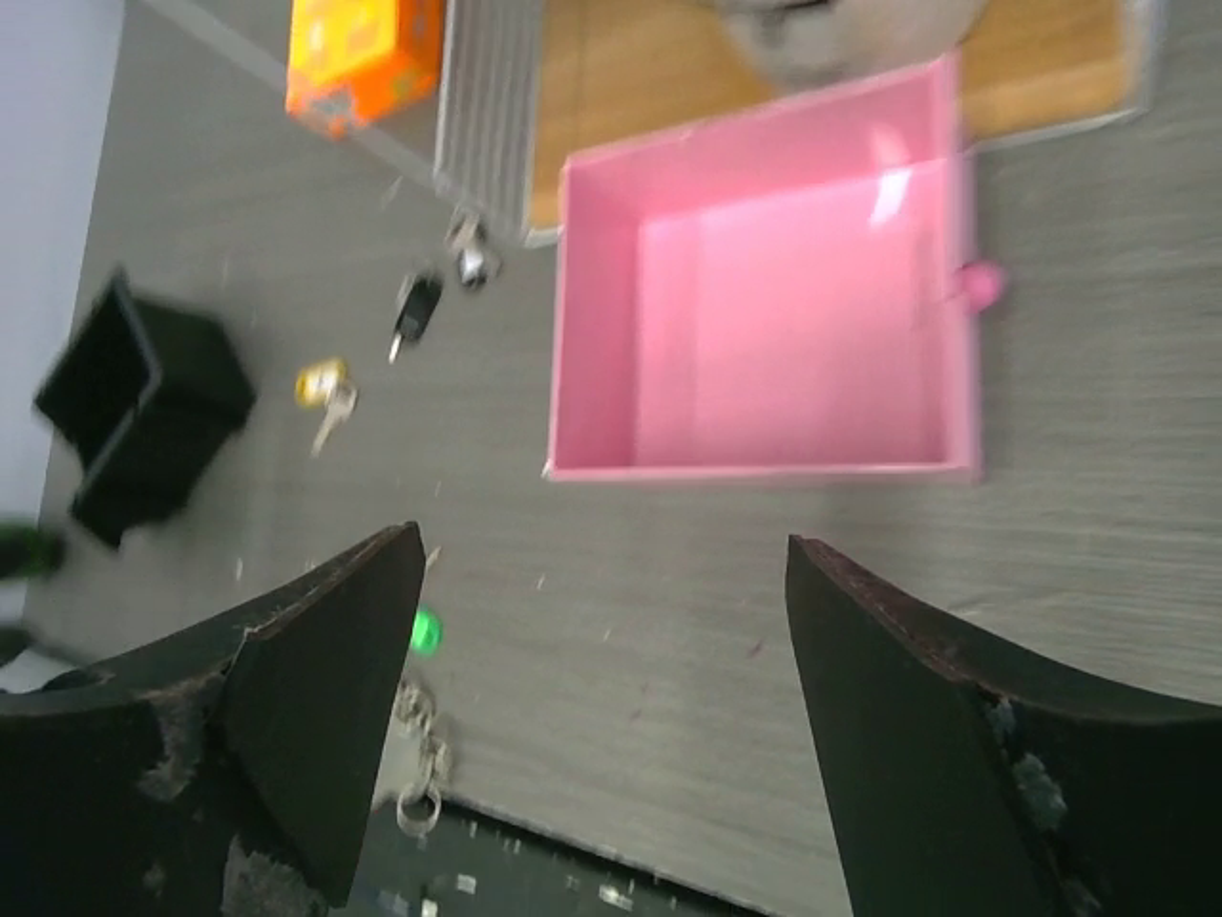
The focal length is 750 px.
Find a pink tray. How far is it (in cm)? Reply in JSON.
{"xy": [766, 300], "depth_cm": 36.3}
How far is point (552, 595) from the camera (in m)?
0.406
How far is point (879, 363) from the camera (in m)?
0.332
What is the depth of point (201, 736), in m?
0.071
